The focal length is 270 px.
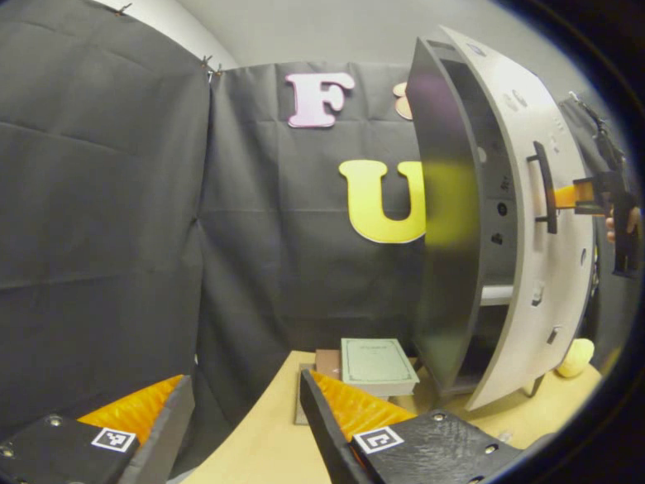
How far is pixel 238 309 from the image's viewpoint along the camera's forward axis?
0.924 meters

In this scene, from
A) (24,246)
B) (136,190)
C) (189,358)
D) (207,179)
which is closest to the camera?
(24,246)

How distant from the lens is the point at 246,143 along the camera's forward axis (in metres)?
0.956

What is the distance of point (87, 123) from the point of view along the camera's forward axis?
0.410 meters

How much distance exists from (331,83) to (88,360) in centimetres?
144.1

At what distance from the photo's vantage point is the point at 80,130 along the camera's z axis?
0.394m

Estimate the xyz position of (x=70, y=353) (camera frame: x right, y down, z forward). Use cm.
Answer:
(-56.5, 31.5, 35.4)

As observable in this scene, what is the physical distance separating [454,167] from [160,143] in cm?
86.1

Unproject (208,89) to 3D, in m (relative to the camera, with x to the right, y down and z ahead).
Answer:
(-0.466, -0.817, 0.957)

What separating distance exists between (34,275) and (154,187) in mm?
486

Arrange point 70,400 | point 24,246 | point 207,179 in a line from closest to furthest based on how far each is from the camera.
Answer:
point 24,246 < point 70,400 < point 207,179

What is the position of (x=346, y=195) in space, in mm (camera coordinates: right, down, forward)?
(90, -187, 945)

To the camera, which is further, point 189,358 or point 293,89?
point 293,89

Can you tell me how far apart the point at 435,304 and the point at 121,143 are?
985 millimetres

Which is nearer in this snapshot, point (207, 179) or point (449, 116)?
point (449, 116)

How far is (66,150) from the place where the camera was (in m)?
0.364

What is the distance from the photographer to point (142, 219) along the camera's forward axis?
0.636m

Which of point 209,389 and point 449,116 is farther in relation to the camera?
point 209,389

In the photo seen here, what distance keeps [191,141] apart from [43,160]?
0.606 m

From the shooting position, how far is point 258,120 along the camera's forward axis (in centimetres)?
96.2

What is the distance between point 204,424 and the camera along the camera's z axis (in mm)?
844

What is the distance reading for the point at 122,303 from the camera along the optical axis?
1.786 ft

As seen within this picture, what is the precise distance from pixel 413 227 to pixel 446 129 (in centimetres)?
45.6
